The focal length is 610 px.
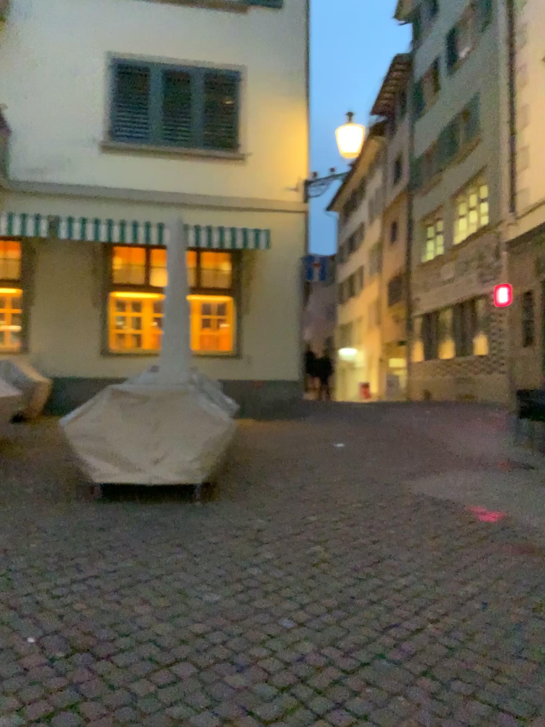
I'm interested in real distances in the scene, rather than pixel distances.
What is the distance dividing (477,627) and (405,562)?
85cm

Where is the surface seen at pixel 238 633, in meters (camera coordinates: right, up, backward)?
(-0.15, -1.29, -2.83)

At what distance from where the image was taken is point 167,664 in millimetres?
2529

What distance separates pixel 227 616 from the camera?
2984 millimetres

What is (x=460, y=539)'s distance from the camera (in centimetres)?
438

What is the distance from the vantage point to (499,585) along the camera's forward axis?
3.57 metres

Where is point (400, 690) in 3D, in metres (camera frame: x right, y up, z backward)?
(0.52, -1.34, -2.43)

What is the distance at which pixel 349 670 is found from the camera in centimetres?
256

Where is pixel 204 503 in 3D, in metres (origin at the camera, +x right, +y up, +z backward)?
(-0.54, -1.17, -4.87)

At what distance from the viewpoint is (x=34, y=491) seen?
474 cm

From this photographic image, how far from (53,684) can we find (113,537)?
1.64 m

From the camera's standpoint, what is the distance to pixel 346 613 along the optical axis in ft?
10.1

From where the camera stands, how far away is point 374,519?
184 inches

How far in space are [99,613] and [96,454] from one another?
1.98 metres

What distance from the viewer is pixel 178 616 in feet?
9.69
